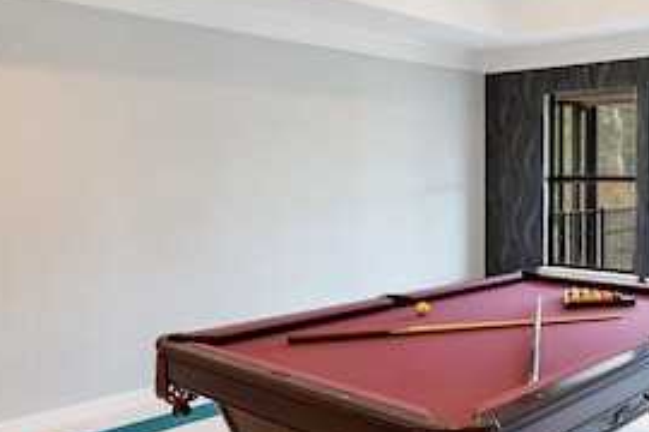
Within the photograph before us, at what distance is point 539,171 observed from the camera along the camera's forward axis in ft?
21.3

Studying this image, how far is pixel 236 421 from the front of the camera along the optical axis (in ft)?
8.30

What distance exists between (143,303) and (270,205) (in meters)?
1.14

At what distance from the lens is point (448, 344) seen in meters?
2.72

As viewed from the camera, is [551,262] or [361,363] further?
[551,262]

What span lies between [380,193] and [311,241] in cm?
84

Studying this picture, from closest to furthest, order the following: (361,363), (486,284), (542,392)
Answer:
(542,392)
(361,363)
(486,284)

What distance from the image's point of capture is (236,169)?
4.99m

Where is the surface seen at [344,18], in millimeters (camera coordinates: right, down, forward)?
(160, -1416, 5203)

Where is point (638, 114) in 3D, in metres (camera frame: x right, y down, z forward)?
(2.55, -0.83, 5.76)

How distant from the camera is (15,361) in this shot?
407 cm

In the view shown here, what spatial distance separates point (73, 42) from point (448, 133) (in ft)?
11.3

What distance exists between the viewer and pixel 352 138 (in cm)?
571

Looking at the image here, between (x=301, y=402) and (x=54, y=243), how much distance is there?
2.58 m

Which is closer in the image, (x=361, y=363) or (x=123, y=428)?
(x=361, y=363)

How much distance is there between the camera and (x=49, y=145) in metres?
4.17

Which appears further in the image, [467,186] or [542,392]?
[467,186]

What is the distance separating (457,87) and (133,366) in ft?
12.5

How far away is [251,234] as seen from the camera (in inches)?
200

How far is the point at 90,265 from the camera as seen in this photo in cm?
434

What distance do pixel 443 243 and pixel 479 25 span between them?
1977 mm

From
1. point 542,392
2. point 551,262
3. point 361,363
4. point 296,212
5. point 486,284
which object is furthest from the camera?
point 551,262

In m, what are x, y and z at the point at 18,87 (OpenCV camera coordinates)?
(-1.64, -0.70, 4.05)
